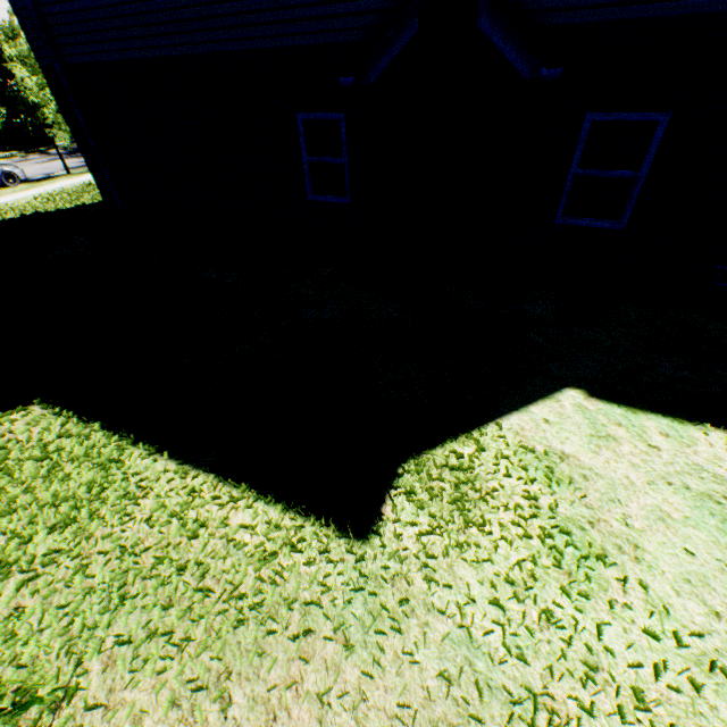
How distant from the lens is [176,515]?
3633mm

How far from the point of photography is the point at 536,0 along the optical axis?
191 inches

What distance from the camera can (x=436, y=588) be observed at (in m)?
3.04

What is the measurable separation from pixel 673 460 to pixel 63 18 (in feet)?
44.7

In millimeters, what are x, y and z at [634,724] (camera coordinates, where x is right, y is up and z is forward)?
(1769, -2355, 2373)

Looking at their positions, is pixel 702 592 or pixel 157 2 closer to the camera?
pixel 702 592

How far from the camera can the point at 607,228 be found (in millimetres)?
6051

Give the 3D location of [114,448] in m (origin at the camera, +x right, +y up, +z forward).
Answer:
(-2.94, -1.00, 4.29)

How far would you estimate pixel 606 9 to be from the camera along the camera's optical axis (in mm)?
4641

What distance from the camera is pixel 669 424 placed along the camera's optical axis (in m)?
4.20

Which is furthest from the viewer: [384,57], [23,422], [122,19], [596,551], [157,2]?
[122,19]

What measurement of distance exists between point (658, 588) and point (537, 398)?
217 cm

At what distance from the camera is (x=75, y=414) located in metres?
4.80

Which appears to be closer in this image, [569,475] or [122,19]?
[569,475]

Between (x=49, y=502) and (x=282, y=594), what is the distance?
107 inches

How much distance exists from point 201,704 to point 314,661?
2.64ft

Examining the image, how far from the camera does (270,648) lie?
9.15 ft

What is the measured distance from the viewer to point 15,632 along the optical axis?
2906 mm

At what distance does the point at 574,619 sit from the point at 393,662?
4.73 feet

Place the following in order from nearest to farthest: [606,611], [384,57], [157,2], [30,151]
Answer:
[606,611] → [384,57] → [157,2] → [30,151]

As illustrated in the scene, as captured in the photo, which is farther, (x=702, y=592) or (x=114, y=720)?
(x=702, y=592)

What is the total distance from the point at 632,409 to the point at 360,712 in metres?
4.21

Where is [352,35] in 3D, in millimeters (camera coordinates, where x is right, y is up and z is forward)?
(-176, 5339, 5922)
